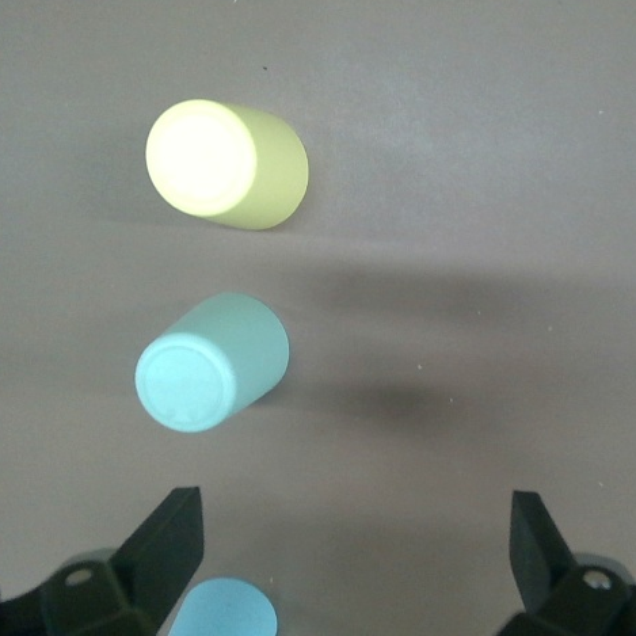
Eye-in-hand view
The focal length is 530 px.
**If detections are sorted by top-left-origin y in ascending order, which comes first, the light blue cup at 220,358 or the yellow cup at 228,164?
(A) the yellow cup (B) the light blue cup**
A

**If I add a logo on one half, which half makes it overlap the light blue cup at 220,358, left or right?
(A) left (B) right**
A

